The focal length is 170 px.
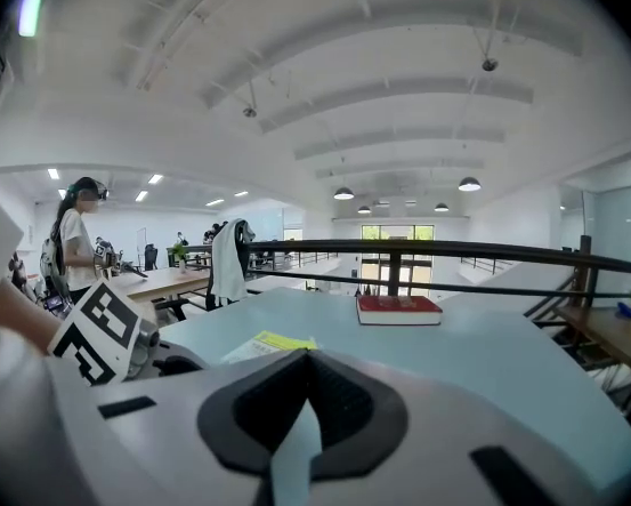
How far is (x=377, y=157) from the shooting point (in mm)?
4617

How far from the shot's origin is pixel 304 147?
446.2cm

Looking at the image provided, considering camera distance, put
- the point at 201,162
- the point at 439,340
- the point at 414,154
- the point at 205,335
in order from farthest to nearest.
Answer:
the point at 414,154 > the point at 201,162 > the point at 205,335 > the point at 439,340

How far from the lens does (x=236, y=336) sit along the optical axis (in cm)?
43.4

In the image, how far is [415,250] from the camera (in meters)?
0.780

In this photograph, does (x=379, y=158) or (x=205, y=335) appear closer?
(x=205, y=335)

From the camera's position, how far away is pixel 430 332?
1.354 ft

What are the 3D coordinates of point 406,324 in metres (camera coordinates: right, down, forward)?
(0.287, 0.222, 0.474)

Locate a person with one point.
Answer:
(75, 245)

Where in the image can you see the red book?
(399,308)

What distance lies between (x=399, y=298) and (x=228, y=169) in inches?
142.32

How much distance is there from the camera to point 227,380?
59 mm

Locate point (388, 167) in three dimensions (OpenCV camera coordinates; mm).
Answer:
(2209, -2639, 4793)

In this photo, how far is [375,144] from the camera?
152.96 inches

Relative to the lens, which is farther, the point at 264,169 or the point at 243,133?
the point at 264,169

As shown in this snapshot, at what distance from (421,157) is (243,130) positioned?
472.2 cm

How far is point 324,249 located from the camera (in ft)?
3.298

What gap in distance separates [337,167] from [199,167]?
4030 millimetres

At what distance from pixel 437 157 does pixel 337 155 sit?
2942 millimetres
